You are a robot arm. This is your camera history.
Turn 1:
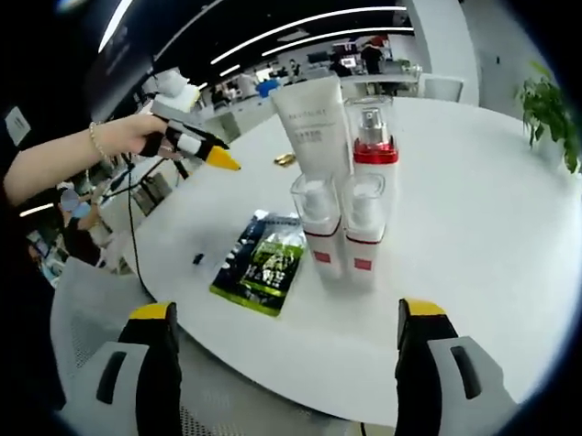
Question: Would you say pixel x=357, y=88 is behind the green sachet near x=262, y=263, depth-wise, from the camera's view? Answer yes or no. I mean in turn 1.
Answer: Yes

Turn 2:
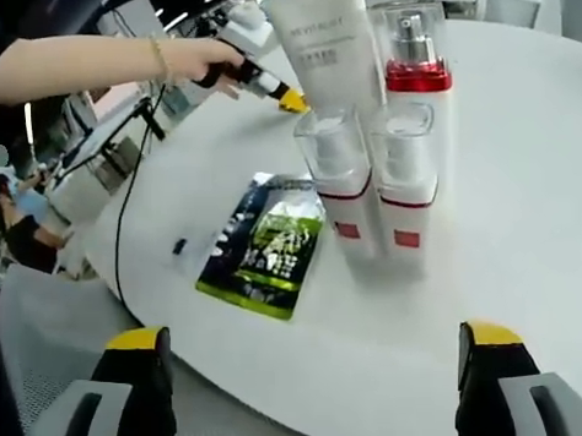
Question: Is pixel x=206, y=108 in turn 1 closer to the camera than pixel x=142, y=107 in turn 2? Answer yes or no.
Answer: No

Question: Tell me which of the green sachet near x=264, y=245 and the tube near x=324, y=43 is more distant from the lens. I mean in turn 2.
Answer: The green sachet

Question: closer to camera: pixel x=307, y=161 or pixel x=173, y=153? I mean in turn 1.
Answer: Pixel x=307, y=161

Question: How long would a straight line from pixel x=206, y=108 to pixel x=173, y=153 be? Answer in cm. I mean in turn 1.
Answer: Approximately 378.9 centimeters

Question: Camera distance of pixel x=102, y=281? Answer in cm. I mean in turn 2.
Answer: Approximately 34.5 centimeters

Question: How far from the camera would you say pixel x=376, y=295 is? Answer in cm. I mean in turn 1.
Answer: Approximately 17.6 centimeters

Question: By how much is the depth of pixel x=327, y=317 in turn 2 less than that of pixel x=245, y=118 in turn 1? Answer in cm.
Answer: 252.5 centimeters

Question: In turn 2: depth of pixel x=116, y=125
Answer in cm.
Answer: Approximately 56.7 centimeters

